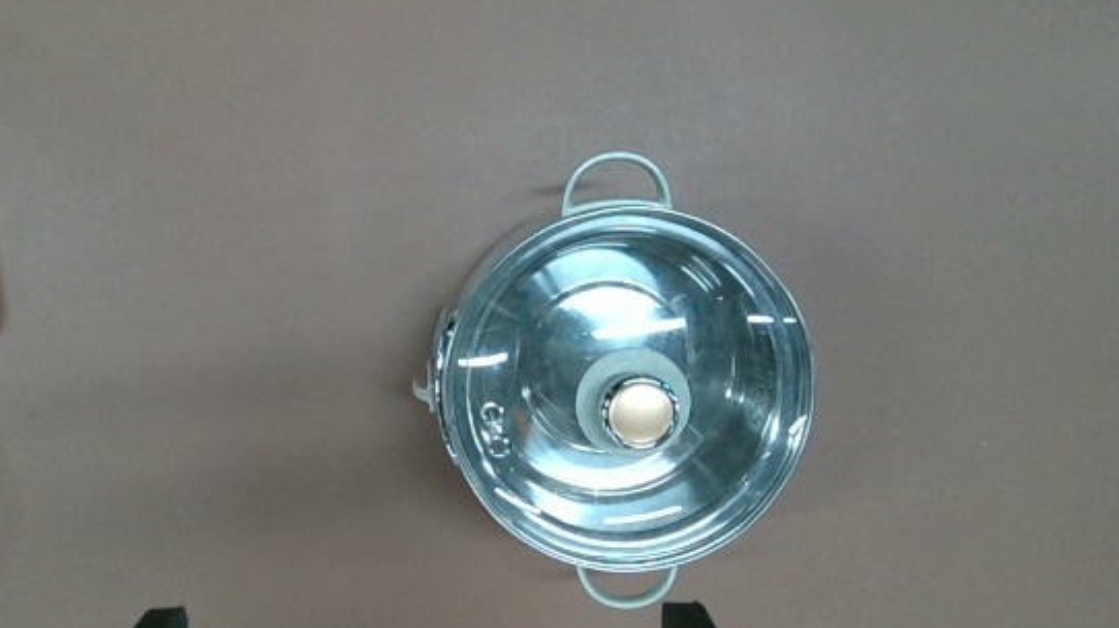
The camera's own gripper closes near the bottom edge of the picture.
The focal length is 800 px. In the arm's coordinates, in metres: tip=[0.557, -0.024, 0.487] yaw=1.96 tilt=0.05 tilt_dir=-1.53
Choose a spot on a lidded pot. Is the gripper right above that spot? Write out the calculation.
Lidded pot: at (624, 414)
Spot straight below the gripper: (487, 354)
Error right in the picture ≈ 0.083 m
Error up in the picture ≈ -0.022 m
Picture right, in the arm's axes = (cos(yaw), sin(yaw)) = (cos(1.96), sin(1.96)) = (-0.379, 0.925)
Picture up, in the arm's axes = (-sin(yaw), cos(yaw)) = (-0.925, -0.379)
Move = error right × picture right + error up × picture up = 0.083 × (-0.379, 0.925) + (-0.022) × (-0.925, -0.379) = (-0.011, 0.085) m
Target = tip + move = (0.557, -0.024) + (-0.011, 0.085) = (0.546, 0.061) m
Length of the move = √((-0.011)² + 0.085²) = 0.086 m
Lined up (within 0.02 m)? 0.086 ≥ 0.02, so no
